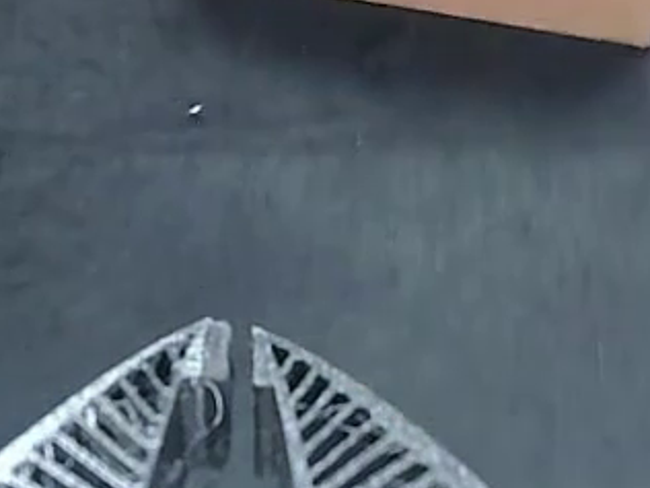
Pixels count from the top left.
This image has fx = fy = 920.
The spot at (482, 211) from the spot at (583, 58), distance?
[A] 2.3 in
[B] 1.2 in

A

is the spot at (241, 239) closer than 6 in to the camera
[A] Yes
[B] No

B

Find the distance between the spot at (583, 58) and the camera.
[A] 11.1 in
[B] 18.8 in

A

